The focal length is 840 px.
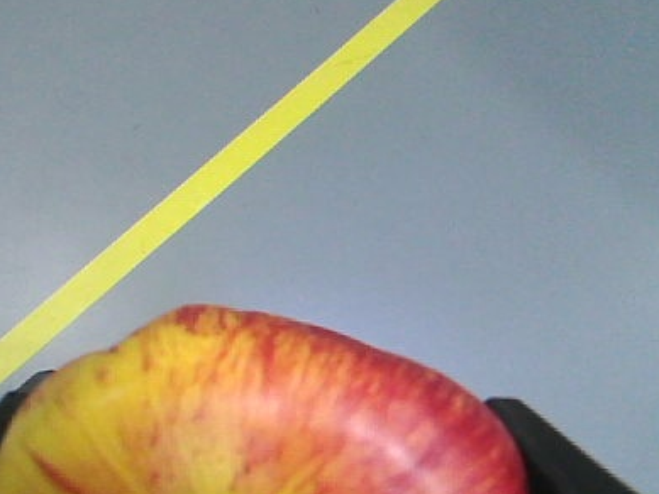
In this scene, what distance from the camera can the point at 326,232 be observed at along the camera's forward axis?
1.268 m

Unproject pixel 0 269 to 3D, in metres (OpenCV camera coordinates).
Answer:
(-0.503, 0.035, 1.253)

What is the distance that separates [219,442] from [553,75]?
1359mm

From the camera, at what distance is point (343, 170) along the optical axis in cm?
131.2

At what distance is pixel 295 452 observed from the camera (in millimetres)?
92

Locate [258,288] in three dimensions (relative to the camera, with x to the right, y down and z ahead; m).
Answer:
(-0.105, 0.062, 1.234)

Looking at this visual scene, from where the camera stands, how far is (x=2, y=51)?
1.426 m

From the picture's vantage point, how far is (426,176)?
1.299 metres

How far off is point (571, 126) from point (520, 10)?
0.236 metres

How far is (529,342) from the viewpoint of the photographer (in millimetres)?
1183

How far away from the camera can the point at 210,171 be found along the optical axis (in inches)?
52.06

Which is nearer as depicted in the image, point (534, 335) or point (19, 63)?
point (534, 335)

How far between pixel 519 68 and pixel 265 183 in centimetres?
45.1

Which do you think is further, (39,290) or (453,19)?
(453,19)

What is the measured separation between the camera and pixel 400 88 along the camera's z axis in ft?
4.495

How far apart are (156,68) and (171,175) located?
0.699ft

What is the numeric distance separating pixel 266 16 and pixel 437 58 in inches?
11.99

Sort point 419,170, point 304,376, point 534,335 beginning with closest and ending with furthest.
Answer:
1. point 304,376
2. point 534,335
3. point 419,170

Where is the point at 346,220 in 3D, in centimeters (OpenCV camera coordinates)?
(2.7, -4.0, 127.5)

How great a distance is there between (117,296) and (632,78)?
2.854 feet

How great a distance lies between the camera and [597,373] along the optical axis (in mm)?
1162

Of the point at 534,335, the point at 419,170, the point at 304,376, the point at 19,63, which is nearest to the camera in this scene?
the point at 304,376

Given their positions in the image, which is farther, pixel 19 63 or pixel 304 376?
pixel 19 63
